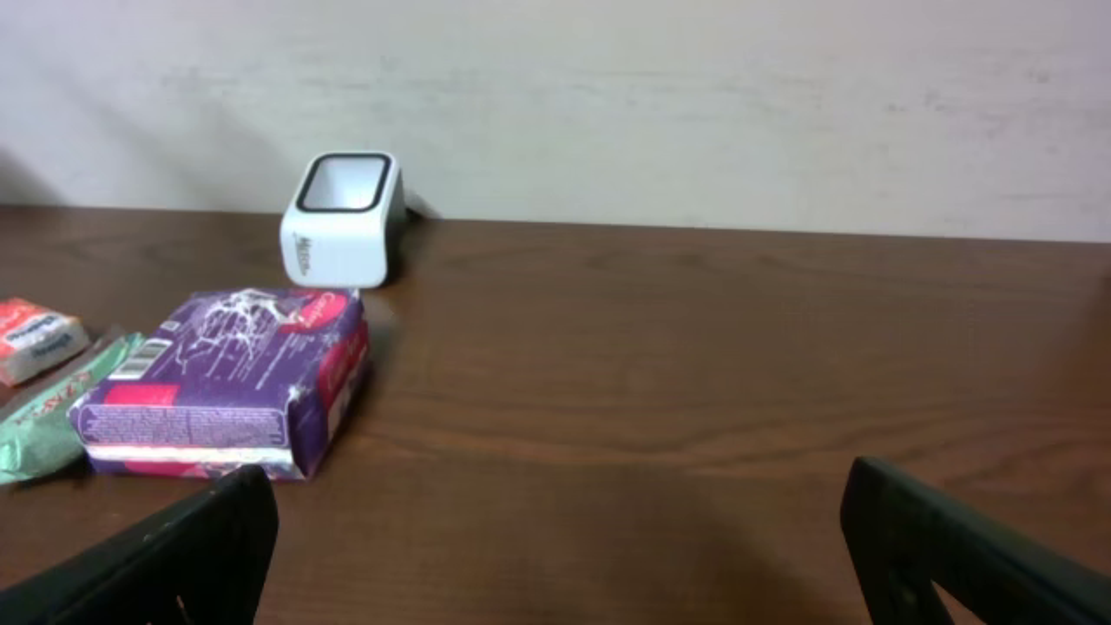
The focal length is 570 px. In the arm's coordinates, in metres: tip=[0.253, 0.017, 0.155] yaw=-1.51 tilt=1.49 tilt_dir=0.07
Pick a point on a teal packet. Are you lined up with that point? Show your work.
Teal packet: pixel (40, 443)
Going straight down, the gripper lands: below the picture
Gap right in the picture ≈ -0.261 m
Gap up in the picture ≈ 0.143 m
Picture right, in the arm's axes = (cos(yaw), sin(yaw)) = (cos(-1.51), sin(-1.51)) = (0.061, -0.998)
Picture up, in the arm's axes = (-sin(yaw), cos(yaw)) = (0.998, 0.061)
Move = gap right * picture right + gap up * picture up = -0.261 * (0.061, -0.998) + 0.143 * (0.998, 0.061) = (0.127, 0.269) m
Target = tip + move = (0.253, 0.017) + (0.127, 0.269) = (0.380, 0.286) m
Length of the move = sqrt(0.127^2 + 0.269^2) = 0.297 m
Lined up (within 0.02 m)? 0.297 >= 0.02, so no
